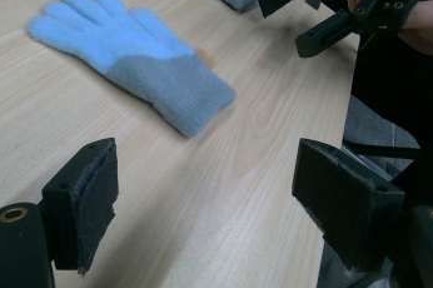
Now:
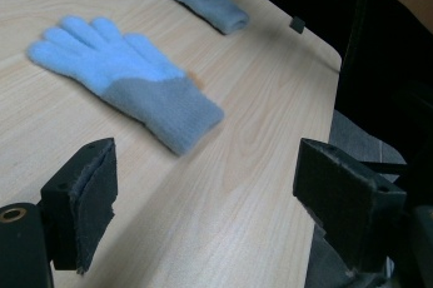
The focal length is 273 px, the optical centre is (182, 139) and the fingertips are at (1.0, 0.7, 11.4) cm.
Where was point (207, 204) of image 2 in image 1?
[217, 189]
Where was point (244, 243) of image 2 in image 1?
[257, 230]
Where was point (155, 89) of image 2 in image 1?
[163, 67]
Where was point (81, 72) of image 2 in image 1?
[84, 48]
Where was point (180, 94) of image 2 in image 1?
[190, 73]
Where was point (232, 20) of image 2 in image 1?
out of view
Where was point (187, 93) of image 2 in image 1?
[196, 71]
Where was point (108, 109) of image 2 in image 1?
[113, 88]
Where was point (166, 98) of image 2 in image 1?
[175, 77]
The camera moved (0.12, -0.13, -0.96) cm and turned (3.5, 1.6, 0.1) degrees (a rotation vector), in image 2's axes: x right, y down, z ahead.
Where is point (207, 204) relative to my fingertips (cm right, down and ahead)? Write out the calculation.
Match in image 1: (217, 189)
Lens distortion: small
Without the rotation = (217, 189) rotated by (-3.5, -1.6, -0.1) degrees = (210, 206)
Disparity in x = 210 - 207 = 3 px, too small to triangulate
Depth by eye ~ 16.6 cm
Right of the camera = (x - centre x) * depth / focal length = (207 - 182) * 16.6 / 273 = 1.5 cm
Down from the camera = (y - centre y) * depth / focal length = (204 - 139) * 16.6 / 273 = 4.0 cm
Offset = (right, down, depth) - fingertips = (1.5, 4.0, 16.6) - (1.0, 0.7, 11.4) = (0.5, 3.3, 5.2) cm
If I closed now, would that point be between the fingertips? no
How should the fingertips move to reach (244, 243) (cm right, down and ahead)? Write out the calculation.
Match in image 1: (257, 230)
Lens distortion: small
Without the rotation = (257, 230) rotated by (-3.5, -1.6, -0.1) degrees = (251, 248)
Disparity in x = 251 - 244 = 7 px, too small to triangulate
Depth by eye ~ 16.1 cm
Right of the camera = (x - centre x) * depth / focal length = (244 - 182) * 16.1 / 273 = 3.7 cm
Down from the camera = (y - centre y) * depth / focal length = (243 - 139) * 16.1 / 273 = 6.1 cm
Offset = (right, down, depth) - fingertips = (3.7, 6.1, 16.1) - (1.0, 0.7, 11.4) = (2.7, 5.4, 4.7) cm
If I closed now, would that point be between the fingertips? no
